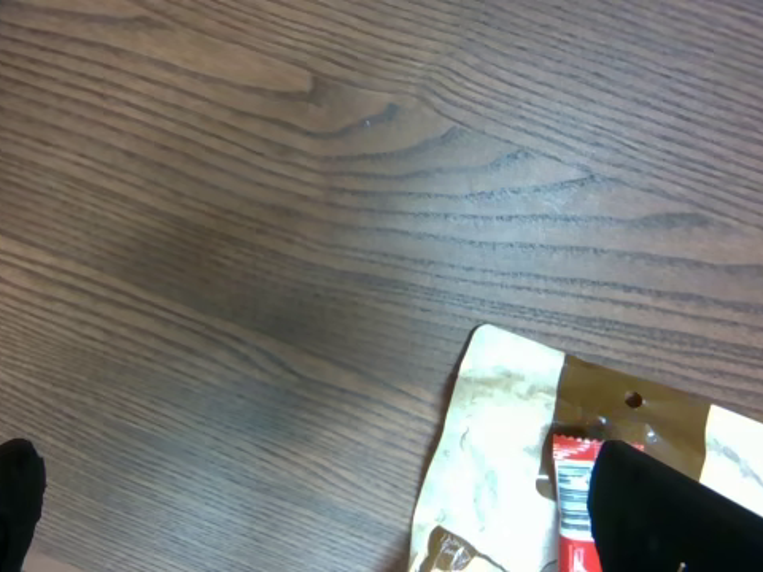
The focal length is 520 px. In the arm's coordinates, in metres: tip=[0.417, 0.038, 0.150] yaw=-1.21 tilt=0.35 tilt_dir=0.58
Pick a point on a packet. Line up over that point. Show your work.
Packet: at (531, 396)
Spot straight below the gripper: (333, 321)
Gap right in the image ≈ 0.094 m
Gap up in the image ≈ -0.032 m
Image right, in the arm's axes = (cos(yaw), sin(yaw)) = (cos(-1.21), sin(-1.21)) = (0.353, -0.936)
Image up, in the arm's axes = (-sin(yaw), cos(yaw)) = (0.936, 0.353)
Move = gap right × image right + gap up × image up = 0.094 × (0.353, -0.936) + (-0.032) × (0.936, 0.353) = (0.003, -0.099) m
New position = tip + move = (0.417, 0.038) + (0.003, -0.099) = (0.420, -0.061) m
Length of the move = √(0.003² + (-0.099)²) = 0.099 m
Lined up before moving (within 0.02 m)? 0.099 ≥ 0.02, so no
